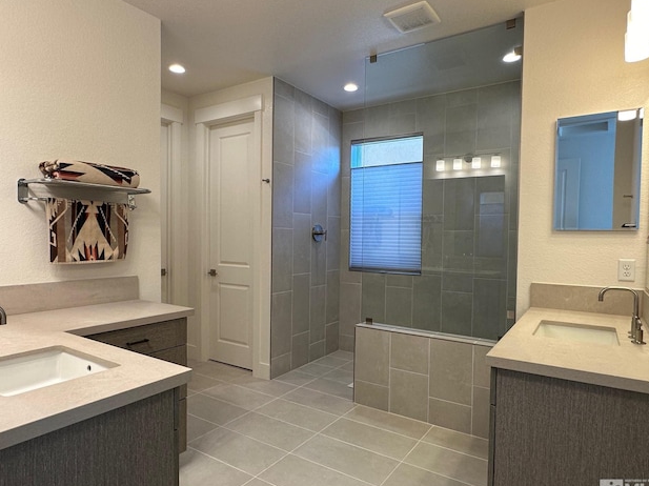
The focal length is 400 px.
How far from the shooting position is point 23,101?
1935 mm

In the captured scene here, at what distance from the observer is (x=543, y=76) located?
2.27 m

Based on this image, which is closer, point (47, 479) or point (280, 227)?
point (47, 479)

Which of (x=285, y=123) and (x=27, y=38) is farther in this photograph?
(x=285, y=123)

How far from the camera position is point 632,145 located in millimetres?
2031

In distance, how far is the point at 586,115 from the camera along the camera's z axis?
2.14 m

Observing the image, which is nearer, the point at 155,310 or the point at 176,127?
the point at 155,310

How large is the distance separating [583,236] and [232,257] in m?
2.81

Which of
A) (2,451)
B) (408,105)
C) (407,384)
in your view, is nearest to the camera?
(2,451)

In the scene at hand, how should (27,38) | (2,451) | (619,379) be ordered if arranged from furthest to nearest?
1. (27,38)
2. (619,379)
3. (2,451)

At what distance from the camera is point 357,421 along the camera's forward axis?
2.69m

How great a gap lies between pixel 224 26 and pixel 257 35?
22 centimetres

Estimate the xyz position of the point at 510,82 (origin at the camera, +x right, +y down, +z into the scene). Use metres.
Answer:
(1.28, -1.10, 2.71)

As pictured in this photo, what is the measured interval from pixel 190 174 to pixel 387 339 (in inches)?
98.8

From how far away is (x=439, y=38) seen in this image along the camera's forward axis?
9.05 feet

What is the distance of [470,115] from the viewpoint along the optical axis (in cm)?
308

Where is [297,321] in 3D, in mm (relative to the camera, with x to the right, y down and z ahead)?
(-258, 740, 3727)

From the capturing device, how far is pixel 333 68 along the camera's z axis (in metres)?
3.22

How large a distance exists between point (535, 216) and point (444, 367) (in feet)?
3.75

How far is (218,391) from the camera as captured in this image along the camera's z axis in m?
3.18

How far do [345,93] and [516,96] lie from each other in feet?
5.36

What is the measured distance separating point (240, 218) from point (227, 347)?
1.26 meters

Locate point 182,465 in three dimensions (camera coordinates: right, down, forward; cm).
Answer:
(-76, 120, 213)
